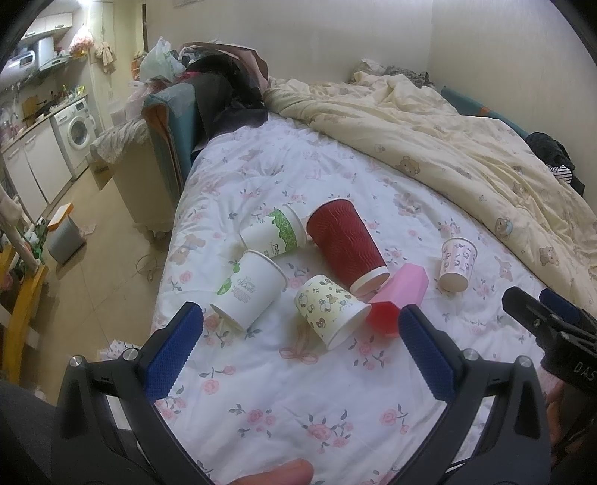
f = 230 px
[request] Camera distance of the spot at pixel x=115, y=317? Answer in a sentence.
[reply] Measured from the camera, the spot at pixel x=115, y=317 is 68.6 cm away.
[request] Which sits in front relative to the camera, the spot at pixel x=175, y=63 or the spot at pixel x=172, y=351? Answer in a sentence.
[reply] Of the spot at pixel x=172, y=351 and the spot at pixel x=175, y=63, the one nearer the lens is the spot at pixel x=172, y=351.
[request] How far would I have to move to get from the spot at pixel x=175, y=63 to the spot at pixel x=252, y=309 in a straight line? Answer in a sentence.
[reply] A straight line from the spot at pixel x=175, y=63 to the spot at pixel x=252, y=309 would be 120.0 cm long.
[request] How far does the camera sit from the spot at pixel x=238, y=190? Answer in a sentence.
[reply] Along the camera's viewing axis, the spot at pixel x=238, y=190 is 45.7 cm out.
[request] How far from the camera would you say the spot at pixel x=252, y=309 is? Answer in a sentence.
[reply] The spot at pixel x=252, y=309 is at a depth of 24.4 cm.
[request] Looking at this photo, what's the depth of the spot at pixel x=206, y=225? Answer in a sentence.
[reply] Measured from the camera, the spot at pixel x=206, y=225 is 37.3 cm away.
